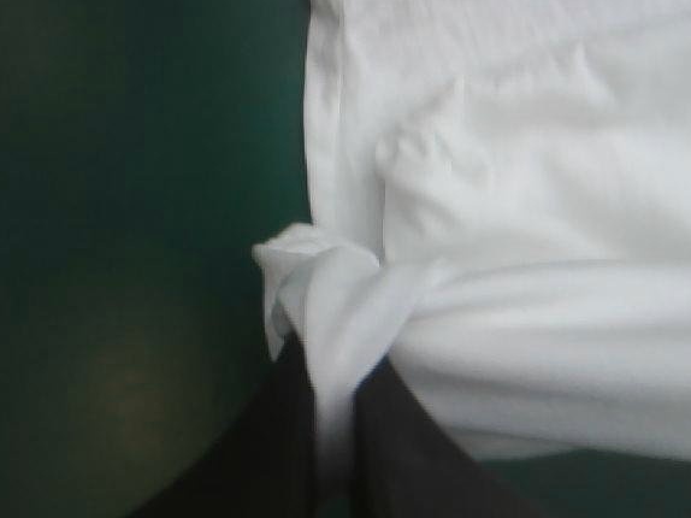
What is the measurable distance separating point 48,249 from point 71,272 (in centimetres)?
1.2

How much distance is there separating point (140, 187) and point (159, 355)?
2.42 inches

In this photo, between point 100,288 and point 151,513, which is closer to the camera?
point 151,513

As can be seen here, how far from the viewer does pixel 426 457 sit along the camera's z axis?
7.7 centimetres

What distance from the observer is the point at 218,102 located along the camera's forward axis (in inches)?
8.29

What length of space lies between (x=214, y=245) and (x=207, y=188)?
0.021m

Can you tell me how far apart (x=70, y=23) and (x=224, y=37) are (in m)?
0.058

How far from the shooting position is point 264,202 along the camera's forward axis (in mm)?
211

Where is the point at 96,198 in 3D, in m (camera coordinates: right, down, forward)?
(-0.090, -0.022, 0.215)

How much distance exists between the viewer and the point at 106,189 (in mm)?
214

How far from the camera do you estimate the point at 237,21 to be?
0.688ft

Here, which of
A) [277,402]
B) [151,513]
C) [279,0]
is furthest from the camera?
[279,0]

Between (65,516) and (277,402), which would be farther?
(65,516)

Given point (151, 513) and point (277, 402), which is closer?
point (151, 513)

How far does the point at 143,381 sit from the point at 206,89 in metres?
0.108

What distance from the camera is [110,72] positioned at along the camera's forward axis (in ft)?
0.698

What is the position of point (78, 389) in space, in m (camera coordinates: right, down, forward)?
(-0.096, 0.047, 0.219)

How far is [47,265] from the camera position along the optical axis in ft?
0.713

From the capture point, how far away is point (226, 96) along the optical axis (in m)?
0.210

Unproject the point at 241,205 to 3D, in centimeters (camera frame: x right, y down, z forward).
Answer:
(-3.7, -1.9, 21.1)

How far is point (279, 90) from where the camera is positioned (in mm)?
209

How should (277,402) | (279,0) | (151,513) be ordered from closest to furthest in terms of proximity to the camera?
(151,513)
(277,402)
(279,0)

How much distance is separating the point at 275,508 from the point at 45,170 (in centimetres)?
19.2
